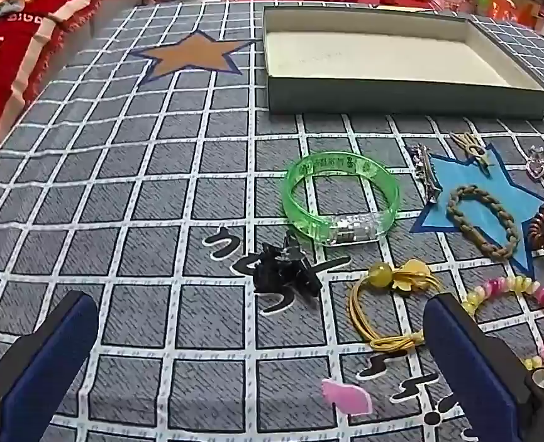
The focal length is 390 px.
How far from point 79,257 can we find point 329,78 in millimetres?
228

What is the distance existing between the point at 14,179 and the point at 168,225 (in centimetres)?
15.3

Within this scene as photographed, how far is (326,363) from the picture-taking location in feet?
0.58

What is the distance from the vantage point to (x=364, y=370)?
17.2 cm

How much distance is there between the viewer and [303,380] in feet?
0.56

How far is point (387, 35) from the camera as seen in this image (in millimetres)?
455

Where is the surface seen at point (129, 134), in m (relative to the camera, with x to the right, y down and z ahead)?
(-0.119, -0.071, 0.303)

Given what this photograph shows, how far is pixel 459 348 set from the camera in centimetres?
8.5

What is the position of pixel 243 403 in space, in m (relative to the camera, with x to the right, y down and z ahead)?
(-0.012, 0.083, 0.162)

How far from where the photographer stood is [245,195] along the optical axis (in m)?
0.25

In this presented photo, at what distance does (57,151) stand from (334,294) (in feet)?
0.83

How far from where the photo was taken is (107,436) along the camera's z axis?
14.6 centimetres

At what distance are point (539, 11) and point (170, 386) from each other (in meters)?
2.66

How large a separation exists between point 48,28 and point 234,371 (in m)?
1.27

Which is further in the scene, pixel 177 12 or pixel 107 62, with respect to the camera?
pixel 177 12

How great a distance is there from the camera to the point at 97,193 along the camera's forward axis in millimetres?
256

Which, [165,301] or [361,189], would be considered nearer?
[165,301]

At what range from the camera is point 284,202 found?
9.32 inches

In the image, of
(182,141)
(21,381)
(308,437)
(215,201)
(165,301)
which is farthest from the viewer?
(182,141)

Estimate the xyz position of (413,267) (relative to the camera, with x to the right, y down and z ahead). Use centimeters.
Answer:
(7.8, 2.7, 20.5)

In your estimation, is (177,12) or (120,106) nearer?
(120,106)

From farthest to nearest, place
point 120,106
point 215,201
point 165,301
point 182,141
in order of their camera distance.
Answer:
point 120,106
point 182,141
point 215,201
point 165,301

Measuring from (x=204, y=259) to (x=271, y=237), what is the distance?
0.137 feet
